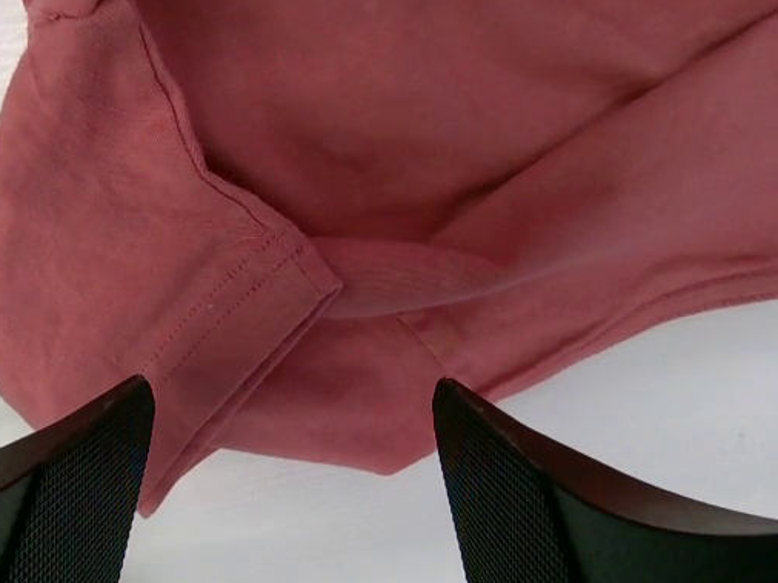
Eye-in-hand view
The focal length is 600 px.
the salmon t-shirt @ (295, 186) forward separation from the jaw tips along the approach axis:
6 centimetres
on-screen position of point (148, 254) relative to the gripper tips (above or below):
above
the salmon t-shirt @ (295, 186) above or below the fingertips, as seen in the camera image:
above
